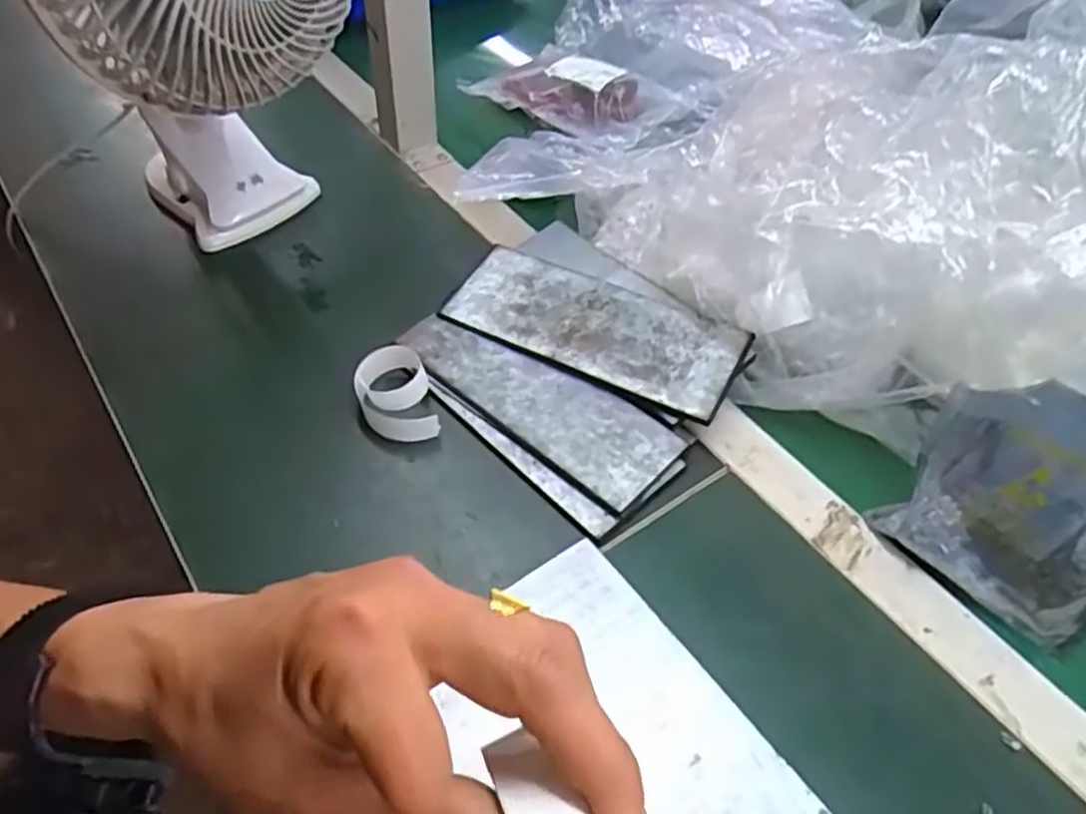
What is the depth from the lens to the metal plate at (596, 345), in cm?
50.7
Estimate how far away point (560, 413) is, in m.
0.479
